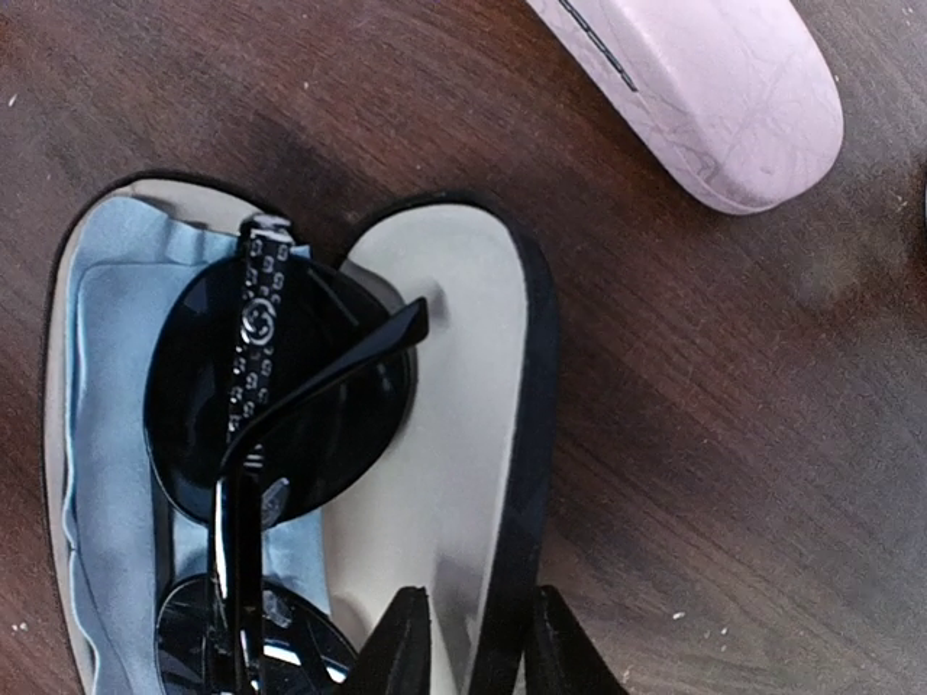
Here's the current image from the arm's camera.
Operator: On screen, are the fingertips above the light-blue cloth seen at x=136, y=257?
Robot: nope
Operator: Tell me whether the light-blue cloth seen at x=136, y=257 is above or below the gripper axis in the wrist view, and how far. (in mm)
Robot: up by 71 mm
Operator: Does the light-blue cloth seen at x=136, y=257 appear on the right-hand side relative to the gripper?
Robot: nope
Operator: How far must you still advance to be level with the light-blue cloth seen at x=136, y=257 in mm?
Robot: approximately 13 mm
